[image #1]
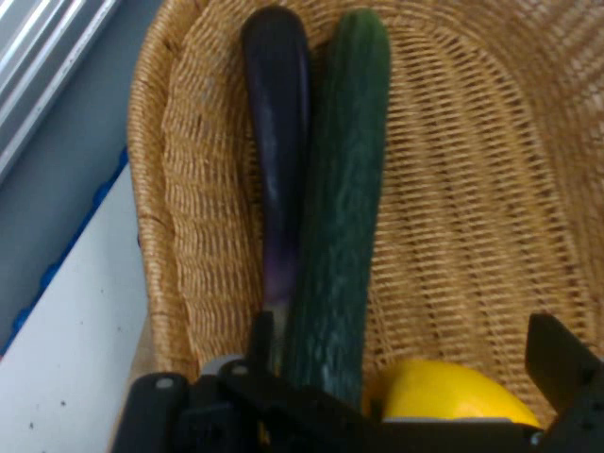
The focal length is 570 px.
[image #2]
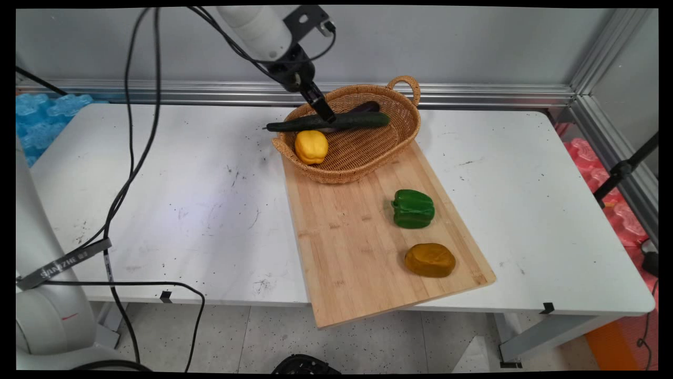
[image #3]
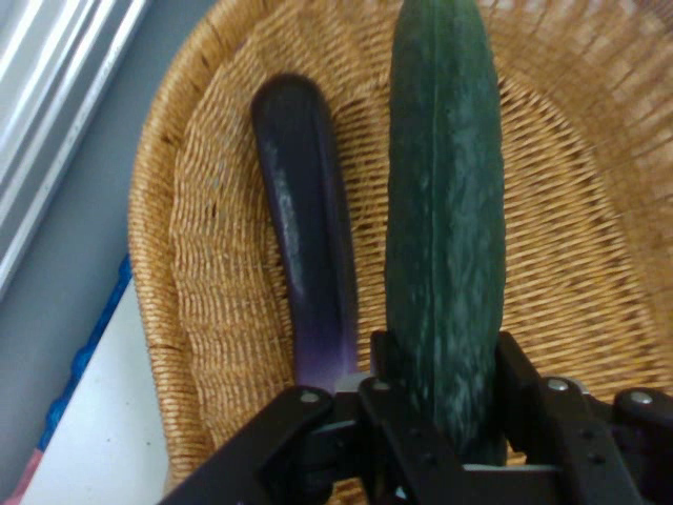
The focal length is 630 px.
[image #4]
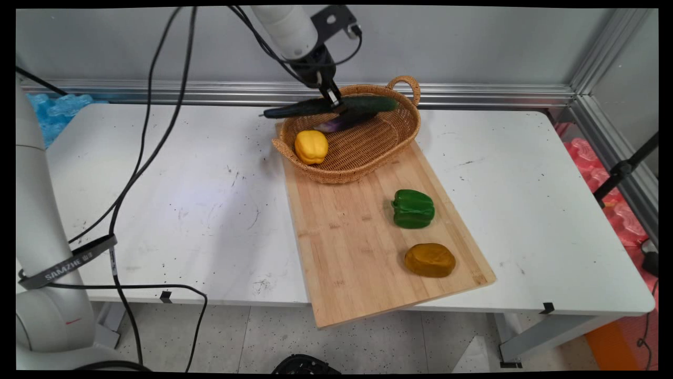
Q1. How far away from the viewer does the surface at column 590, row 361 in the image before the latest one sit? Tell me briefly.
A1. 30.1 centimetres from the camera.

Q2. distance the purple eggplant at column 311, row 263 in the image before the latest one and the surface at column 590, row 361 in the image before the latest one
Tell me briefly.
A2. Somewhere around 13.9 centimetres.

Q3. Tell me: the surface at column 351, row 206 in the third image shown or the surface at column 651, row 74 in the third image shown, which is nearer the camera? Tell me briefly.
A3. The surface at column 651, row 74 in the third image shown is closest.

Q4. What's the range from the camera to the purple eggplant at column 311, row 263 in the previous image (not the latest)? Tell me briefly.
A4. It's 29.6 centimetres away.

